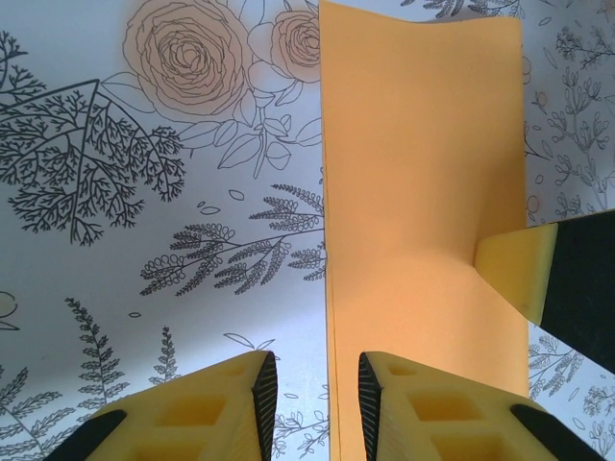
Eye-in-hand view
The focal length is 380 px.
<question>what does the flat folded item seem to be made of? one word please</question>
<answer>paper</answer>
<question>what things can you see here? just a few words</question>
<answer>folded orange paper, floral-patterned surface, yellow and black gripper parts</answer>
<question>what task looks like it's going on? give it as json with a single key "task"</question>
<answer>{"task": "folding a sheet of paper"}</answer>
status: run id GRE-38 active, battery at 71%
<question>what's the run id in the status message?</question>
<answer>the run id is GRE-38.</answer>
<question>Measure the surface at (158, 240) to the paper at (423, 173), straight line. Measure in metres.</question>
<answer>About 0.108m</answer>
